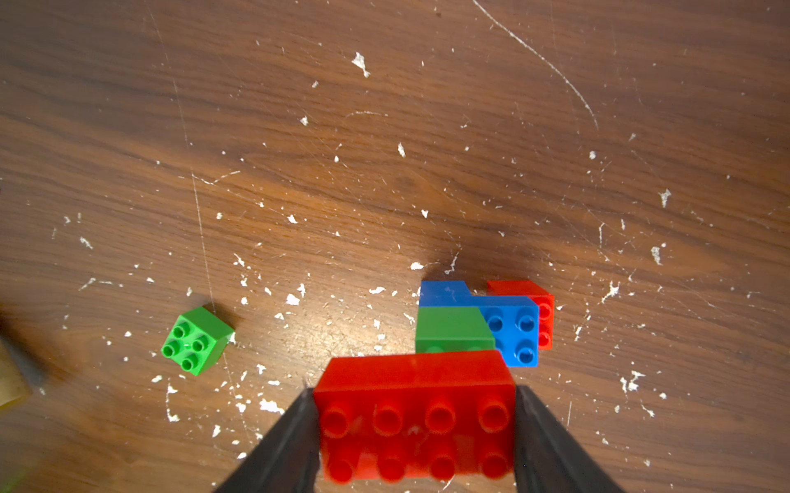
[request] If a robot that mixes up left and right were told to grab the one on the left in this view, which of the green block located at (198,337) or the long red lego brick located at (415,415) would it grab?
[reply] the long red lego brick
[request] Of the green block located at (198,337) or the blue brick located at (511,314), which one would someone be wrong to call the one on the right in this photo?
[reply] the green block
[request] Someone ordered these by distance from the lens, farthest first: the long red lego brick located at (415,415), then the blue brick located at (511,314). Is that wrong or correct?
[reply] wrong
